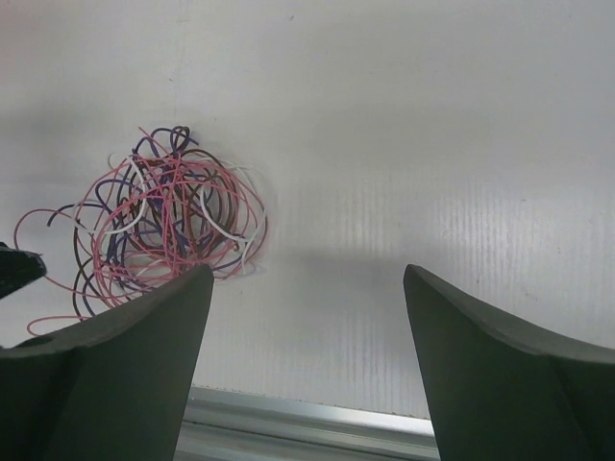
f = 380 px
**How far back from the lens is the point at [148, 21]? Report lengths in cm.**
Around 28.6cm.

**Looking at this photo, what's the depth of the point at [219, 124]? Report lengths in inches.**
Close to 10.6in.

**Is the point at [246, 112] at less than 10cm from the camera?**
No

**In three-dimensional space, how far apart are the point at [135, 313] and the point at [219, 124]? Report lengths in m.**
Around 0.200m.

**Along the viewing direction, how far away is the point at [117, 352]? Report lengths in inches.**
Somewhere near 3.1in.

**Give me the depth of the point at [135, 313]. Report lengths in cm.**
About 9.6cm.

